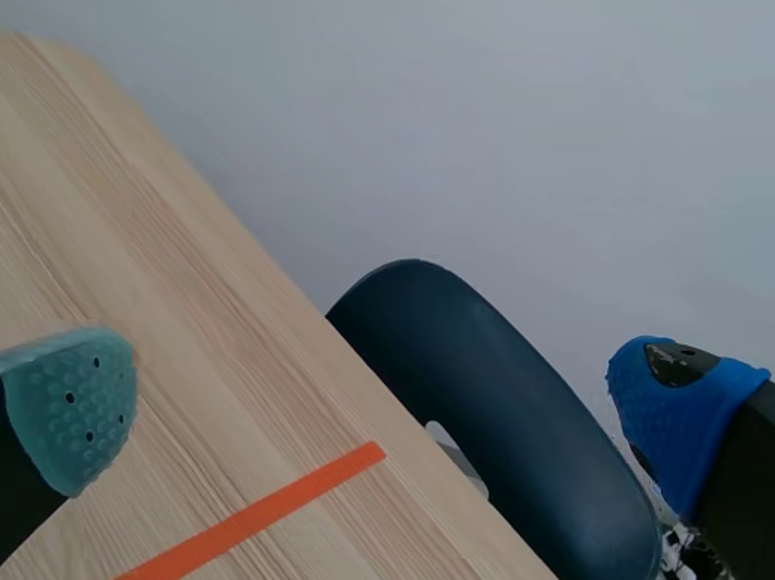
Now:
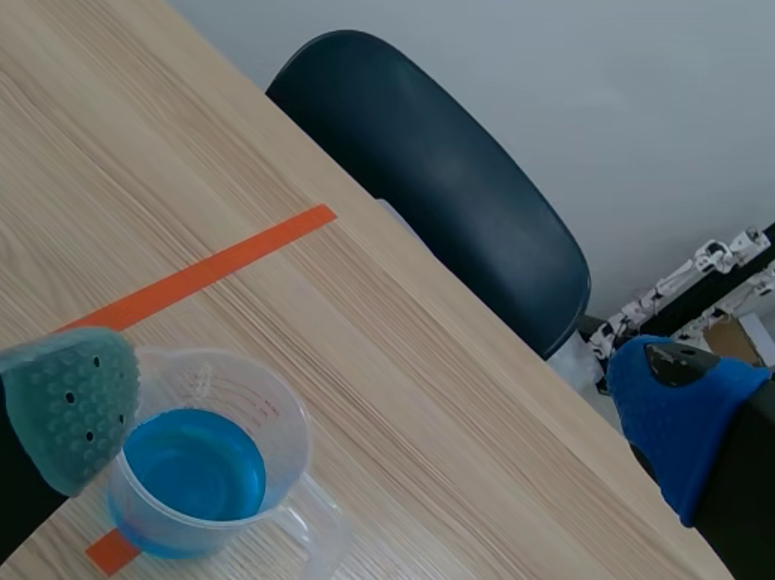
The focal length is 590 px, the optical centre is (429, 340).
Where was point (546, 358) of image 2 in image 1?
out of view
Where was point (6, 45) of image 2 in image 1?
[90, 283]
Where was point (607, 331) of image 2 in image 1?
[675, 542]
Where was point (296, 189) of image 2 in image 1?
[346, 424]
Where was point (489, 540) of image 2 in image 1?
out of view
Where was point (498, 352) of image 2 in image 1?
out of view
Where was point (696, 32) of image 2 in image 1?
[760, 248]
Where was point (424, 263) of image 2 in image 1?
[477, 508]
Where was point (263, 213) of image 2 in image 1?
[308, 454]
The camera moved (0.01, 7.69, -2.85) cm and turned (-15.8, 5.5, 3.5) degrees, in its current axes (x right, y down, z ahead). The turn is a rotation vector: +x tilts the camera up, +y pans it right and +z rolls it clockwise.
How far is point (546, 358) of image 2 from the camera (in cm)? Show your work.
In image 1: out of view, so can't triangulate
Depth by eye ~ 61.5 cm
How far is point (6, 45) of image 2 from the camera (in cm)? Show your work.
In image 1: (90, 283)
Lens distortion: too large to triangulate
Depth by eye ~ 45.0 cm
